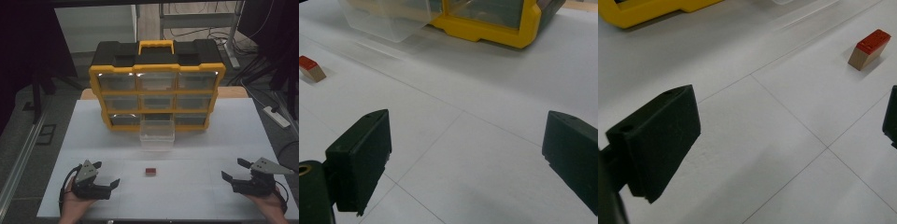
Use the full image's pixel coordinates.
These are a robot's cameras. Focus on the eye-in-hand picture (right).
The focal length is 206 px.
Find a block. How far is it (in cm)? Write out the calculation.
Location: (869, 48)
Opposite edges: (849, 64), (888, 34)
Size in the image = sqrt((888 - 849)**2 + (64 - 34)**2) = 49 px
Real size ~ 4.3 cm
Distance from the camera = focal length * real size / size in the image = 206 * 4.3 / 49 = 18.1 cm
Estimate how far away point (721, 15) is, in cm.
23.1
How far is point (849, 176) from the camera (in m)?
0.135
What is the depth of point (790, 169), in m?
0.135
